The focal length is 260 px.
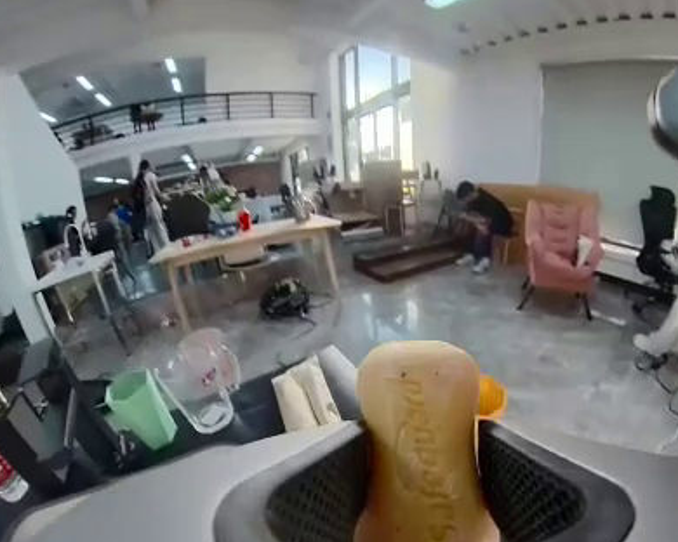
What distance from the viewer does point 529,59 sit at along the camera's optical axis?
91.09 inches

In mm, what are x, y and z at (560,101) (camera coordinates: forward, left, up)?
(2198, -2509, 2232)

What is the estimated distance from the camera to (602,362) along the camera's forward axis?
42.13 inches

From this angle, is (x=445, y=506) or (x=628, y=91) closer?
(x=445, y=506)

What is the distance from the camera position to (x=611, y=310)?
1.525 m

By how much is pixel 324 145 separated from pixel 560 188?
3365 millimetres

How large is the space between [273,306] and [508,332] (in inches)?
76.33

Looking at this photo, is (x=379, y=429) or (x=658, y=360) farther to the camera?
(x=658, y=360)

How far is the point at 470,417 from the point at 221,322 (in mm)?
2664

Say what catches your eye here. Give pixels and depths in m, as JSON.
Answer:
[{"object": "soap", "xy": [418, 428], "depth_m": 0.072}]

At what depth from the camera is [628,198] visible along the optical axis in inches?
68.57

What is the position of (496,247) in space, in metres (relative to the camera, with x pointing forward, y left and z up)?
(2.860, -1.915, 0.332)

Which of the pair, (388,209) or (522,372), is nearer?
(522,372)

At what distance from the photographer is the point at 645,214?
1504mm

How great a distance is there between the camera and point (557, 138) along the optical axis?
2.335 meters

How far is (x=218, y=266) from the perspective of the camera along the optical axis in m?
2.923

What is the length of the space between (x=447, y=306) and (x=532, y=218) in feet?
4.005

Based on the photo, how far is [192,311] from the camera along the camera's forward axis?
2594 millimetres
